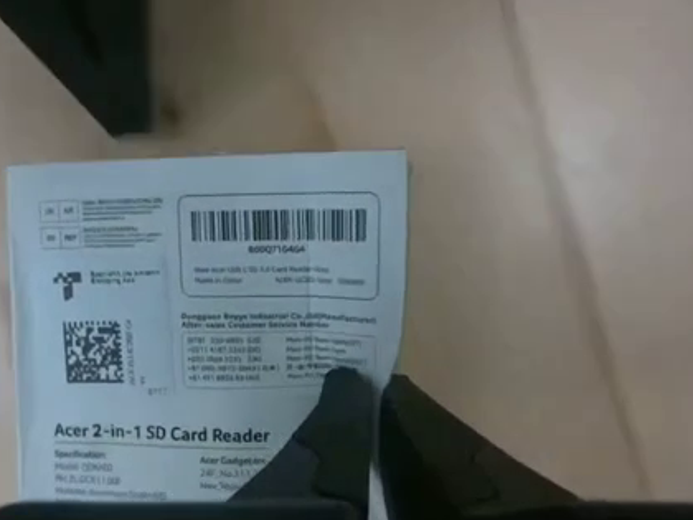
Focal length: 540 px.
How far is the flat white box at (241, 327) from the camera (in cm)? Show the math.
True size ~ 8.2 cm
Endpoints: (13, 335), (401, 322)
Apparent size = sqrt((401 - 13)**2 + (335 - 322)**2) = 388 px
Distance from the camera = focal length * true size / apparent size = 540 * 8.2 / 388 = 11.4 cm
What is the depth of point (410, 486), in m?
0.075
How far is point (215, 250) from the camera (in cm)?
10.7
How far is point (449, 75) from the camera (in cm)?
9.8
